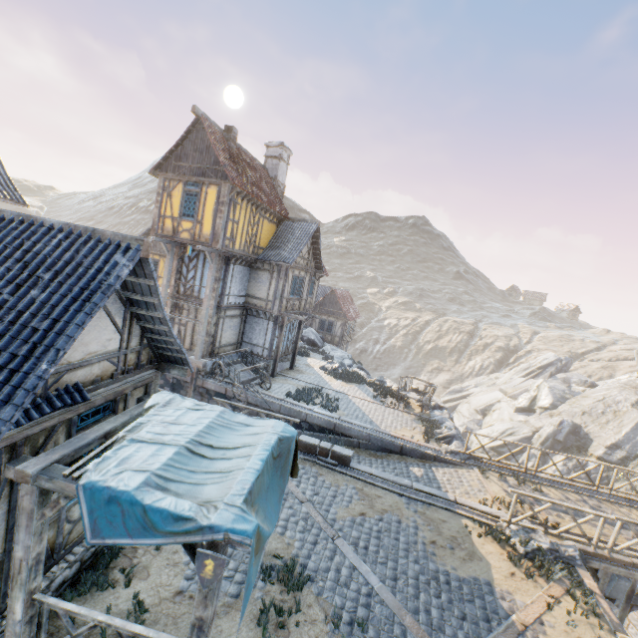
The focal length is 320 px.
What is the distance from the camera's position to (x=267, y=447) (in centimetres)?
597

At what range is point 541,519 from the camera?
35.1 feet

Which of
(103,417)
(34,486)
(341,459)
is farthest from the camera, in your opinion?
(341,459)

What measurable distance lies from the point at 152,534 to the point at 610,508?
1636 centimetres

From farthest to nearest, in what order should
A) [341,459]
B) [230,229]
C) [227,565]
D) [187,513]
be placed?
[230,229]
[341,459]
[227,565]
[187,513]

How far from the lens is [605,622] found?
742 centimetres

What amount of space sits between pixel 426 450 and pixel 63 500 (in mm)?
13278

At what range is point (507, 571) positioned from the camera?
27.3 ft

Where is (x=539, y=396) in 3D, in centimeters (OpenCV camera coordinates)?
(2496, 873, 3606)

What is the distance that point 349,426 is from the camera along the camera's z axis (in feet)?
49.0

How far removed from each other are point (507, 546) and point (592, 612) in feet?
6.55

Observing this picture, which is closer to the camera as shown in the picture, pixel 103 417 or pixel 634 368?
pixel 103 417

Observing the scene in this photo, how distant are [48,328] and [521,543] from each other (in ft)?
40.6

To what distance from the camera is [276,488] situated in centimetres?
598

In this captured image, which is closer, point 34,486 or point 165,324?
point 34,486

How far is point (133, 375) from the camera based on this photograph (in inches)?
283

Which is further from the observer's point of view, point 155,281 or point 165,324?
point 165,324

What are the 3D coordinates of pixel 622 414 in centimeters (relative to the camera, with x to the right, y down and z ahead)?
(2693, 844, 2830)

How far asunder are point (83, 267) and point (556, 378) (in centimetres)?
4800

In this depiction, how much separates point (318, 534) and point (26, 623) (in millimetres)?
5678

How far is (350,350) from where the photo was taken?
5991 cm

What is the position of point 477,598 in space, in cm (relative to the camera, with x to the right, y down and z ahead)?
(364, 644, 735)

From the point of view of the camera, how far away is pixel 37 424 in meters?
4.82
